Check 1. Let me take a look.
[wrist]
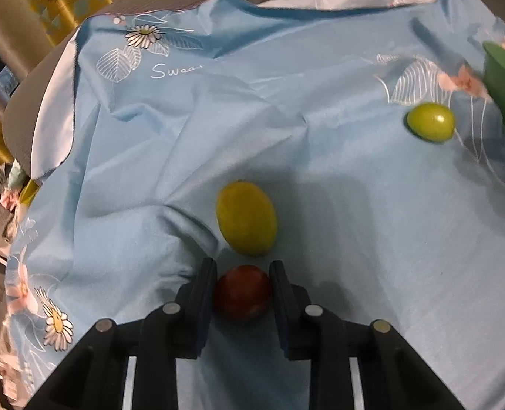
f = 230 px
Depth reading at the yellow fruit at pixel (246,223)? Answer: Approximately 0.118 m.
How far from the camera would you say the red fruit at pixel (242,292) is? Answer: Approximately 0.100 m.
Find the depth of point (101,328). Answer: Approximately 0.059 m.
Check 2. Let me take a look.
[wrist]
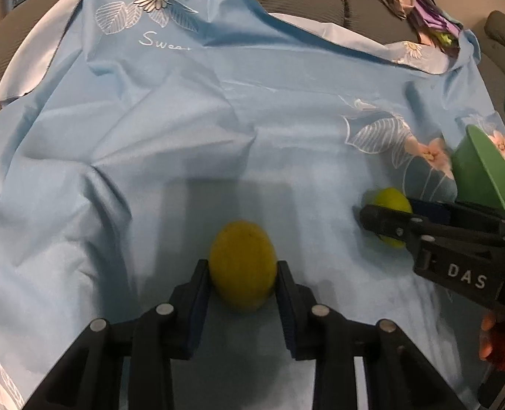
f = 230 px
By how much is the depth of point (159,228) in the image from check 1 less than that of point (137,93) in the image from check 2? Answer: 0.063 m.
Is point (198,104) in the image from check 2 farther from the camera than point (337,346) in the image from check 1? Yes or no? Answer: Yes.
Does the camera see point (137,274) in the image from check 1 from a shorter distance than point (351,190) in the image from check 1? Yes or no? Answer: Yes.
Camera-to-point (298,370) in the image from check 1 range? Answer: Approximately 0.096 m.
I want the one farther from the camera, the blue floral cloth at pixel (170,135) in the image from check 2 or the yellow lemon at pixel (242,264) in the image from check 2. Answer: The blue floral cloth.
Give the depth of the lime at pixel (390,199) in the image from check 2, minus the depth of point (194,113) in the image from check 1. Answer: -0.043 m.
